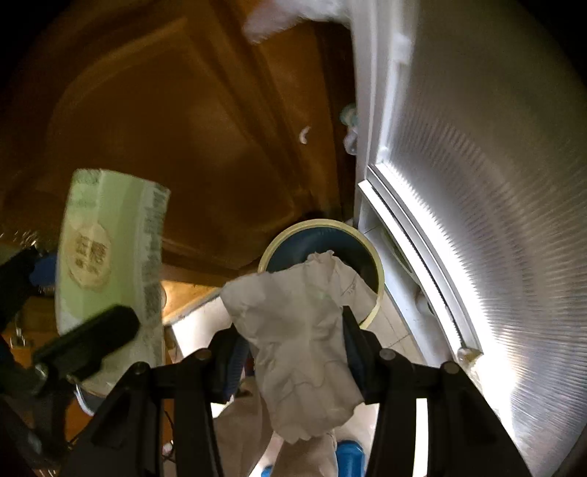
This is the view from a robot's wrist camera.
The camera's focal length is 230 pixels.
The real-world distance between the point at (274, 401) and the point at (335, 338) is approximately 3.7 cm.
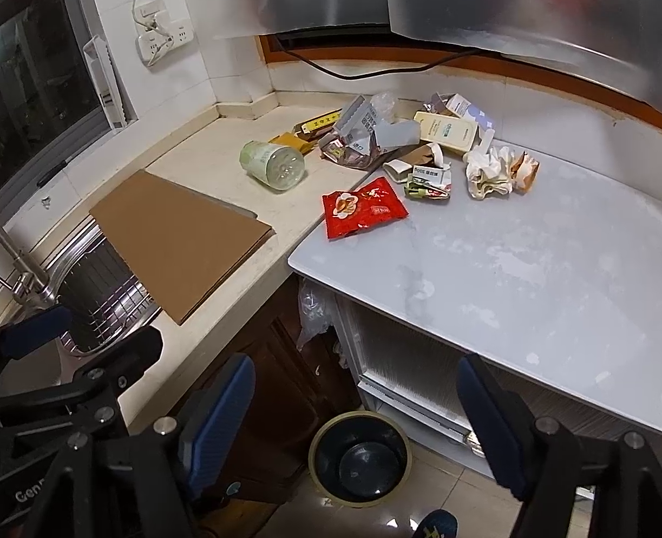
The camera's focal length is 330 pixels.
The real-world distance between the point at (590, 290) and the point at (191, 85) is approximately 91.3 cm.
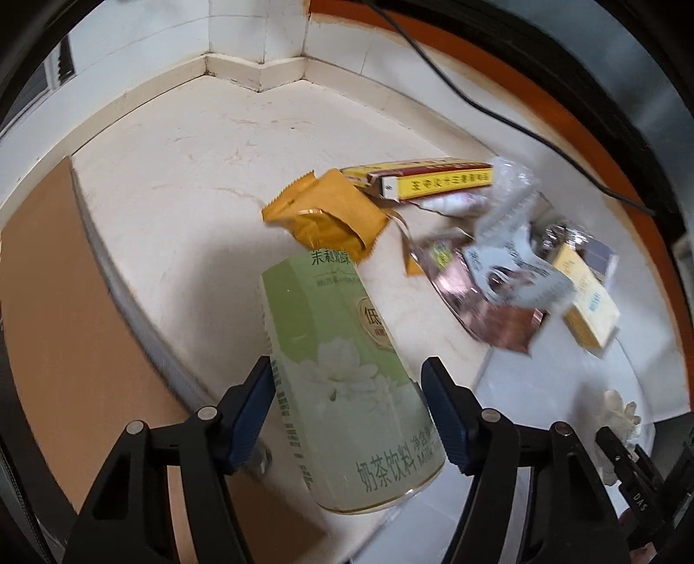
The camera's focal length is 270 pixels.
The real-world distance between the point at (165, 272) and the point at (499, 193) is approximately 29.2 cm.
